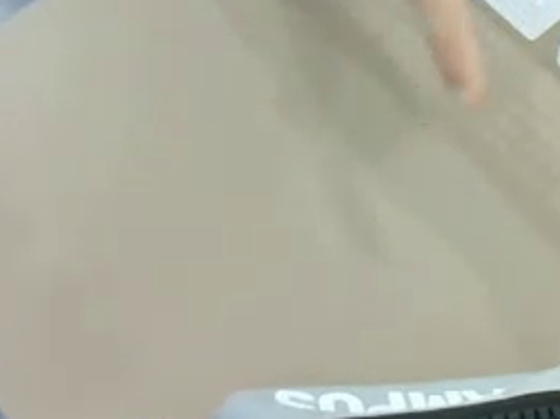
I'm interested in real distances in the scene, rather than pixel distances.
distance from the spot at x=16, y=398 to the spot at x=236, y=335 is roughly 138 millimetres
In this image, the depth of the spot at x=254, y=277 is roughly 469 millimetres.
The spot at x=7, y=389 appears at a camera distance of 444 millimetres.
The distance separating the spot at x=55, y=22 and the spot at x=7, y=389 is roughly 262 millimetres.
